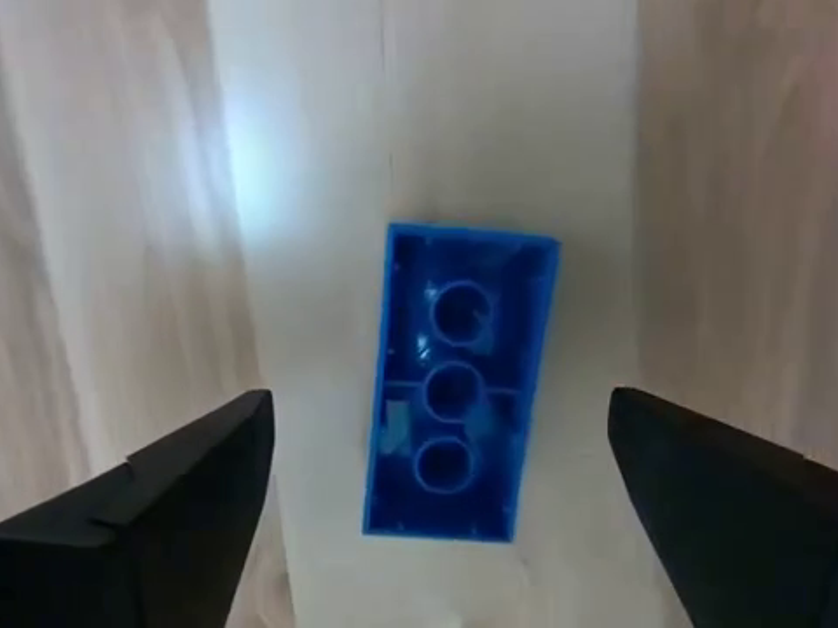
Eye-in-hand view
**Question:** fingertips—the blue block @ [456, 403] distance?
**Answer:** 5 millimetres

